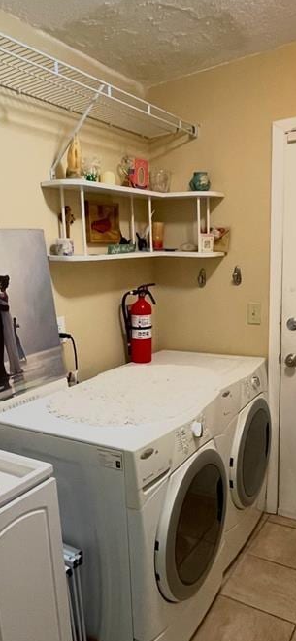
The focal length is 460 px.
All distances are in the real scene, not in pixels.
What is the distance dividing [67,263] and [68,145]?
48 cm

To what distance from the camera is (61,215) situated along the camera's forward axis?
1.96 metres

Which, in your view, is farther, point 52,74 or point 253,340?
point 253,340

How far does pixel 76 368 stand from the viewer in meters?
2.08

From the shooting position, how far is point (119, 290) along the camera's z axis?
243 cm

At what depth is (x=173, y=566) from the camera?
4.34ft

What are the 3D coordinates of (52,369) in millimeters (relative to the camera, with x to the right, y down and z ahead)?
(-396, 211, 1866)

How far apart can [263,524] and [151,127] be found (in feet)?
7.00

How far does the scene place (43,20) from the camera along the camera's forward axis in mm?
1781

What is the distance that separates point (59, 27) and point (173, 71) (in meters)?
0.72

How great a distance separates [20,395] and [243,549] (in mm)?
1289

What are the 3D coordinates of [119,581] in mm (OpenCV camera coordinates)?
(-84, 779, 1303)

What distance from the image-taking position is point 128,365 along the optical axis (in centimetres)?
226

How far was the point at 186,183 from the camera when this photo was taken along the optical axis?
2.51 m

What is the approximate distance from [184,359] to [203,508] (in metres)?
0.94

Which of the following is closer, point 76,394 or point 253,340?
point 76,394

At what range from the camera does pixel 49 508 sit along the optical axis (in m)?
1.17

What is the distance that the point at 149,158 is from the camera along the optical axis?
2641mm

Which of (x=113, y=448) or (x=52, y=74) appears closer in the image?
(x=113, y=448)

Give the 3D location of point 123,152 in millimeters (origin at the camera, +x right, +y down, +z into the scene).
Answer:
(-132, -862, 2449)

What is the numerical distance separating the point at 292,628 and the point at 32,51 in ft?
7.28

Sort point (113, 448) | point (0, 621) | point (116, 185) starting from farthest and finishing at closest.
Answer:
1. point (116, 185)
2. point (113, 448)
3. point (0, 621)

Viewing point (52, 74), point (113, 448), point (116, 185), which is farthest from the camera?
point (116, 185)
